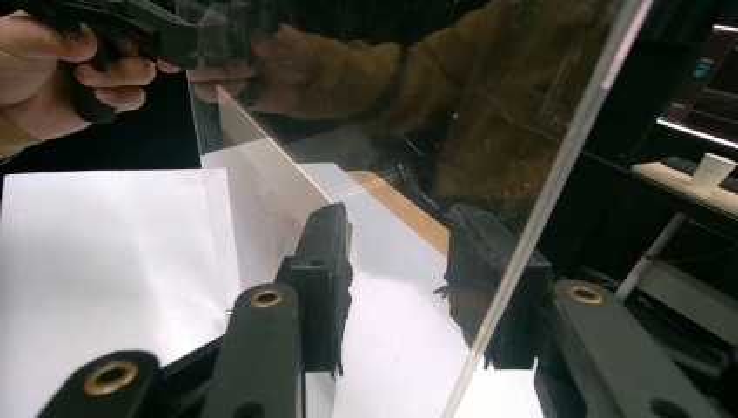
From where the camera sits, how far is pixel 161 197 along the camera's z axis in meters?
0.514

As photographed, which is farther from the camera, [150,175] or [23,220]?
[150,175]

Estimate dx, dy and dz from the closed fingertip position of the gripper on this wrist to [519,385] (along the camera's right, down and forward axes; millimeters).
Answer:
(147, 176, 276)

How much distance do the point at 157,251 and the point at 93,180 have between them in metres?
0.177

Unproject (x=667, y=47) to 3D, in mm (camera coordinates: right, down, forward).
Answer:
(1066, -573, 1339)

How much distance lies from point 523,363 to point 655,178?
48.52 inches

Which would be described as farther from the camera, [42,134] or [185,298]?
[185,298]

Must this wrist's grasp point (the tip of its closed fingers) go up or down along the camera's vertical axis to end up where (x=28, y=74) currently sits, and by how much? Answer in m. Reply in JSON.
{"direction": "up", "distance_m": 0.092}

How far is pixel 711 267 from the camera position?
1405 mm

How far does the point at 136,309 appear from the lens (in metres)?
0.352

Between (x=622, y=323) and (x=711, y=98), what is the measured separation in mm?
1701

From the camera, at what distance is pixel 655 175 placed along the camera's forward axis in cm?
108.2

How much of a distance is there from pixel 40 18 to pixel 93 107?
0.074 m

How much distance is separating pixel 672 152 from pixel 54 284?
1.747 m

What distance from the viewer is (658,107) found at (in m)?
1.363

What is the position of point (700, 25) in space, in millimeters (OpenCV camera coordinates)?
(1186, -655, 1346)

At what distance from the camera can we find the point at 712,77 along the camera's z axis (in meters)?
1.269

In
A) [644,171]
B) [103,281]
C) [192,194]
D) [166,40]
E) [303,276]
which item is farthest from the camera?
[644,171]

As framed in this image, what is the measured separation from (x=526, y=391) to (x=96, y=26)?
0.462 meters

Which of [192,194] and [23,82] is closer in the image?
[23,82]

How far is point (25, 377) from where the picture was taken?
0.278 metres

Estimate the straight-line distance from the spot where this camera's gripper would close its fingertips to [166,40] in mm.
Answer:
178

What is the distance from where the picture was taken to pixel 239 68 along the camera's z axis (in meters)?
0.183

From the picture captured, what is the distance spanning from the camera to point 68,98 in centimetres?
27.8

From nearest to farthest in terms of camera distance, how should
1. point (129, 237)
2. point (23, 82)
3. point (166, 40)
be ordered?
point (166, 40), point (23, 82), point (129, 237)

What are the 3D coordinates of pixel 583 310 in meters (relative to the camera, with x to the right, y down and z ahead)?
(0.037, 0.017, 0.064)

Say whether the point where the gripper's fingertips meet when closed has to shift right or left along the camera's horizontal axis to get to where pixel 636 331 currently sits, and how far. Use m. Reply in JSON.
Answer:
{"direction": "right", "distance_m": 0.034}
